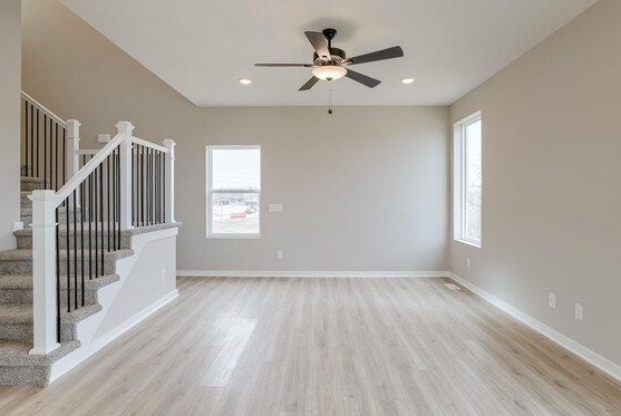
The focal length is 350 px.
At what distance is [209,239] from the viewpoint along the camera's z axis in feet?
18.9

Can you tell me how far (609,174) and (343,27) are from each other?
241 centimetres

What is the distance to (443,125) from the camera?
18.6ft

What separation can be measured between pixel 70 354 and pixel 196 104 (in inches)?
164

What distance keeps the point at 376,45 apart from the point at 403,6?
0.70 metres

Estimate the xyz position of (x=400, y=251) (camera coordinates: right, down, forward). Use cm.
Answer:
(149, 72, 569)

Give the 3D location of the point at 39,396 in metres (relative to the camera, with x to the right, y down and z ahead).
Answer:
(-1.70, 1.18, 2.14)

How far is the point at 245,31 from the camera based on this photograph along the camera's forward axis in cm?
317

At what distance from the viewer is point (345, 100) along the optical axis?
17.7 ft

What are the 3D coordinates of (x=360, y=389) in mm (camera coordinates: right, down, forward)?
(326, 1186, 2233)

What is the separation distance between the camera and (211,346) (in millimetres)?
2924

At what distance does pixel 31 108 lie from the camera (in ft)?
14.2

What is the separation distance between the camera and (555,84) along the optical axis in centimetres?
315

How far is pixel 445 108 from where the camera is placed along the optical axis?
18.6 ft

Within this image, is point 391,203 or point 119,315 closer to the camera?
point 119,315

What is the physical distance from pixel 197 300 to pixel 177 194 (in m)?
2.17

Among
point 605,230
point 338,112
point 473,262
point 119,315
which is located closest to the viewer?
point 605,230

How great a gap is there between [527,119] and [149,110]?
5.40 m

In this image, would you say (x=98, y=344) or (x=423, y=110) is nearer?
(x=98, y=344)

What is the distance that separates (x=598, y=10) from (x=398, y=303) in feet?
10.8

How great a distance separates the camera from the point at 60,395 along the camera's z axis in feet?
7.06

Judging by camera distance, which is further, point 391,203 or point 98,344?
point 391,203

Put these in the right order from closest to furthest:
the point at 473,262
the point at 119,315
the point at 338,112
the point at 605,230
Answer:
1. the point at 605,230
2. the point at 119,315
3. the point at 473,262
4. the point at 338,112
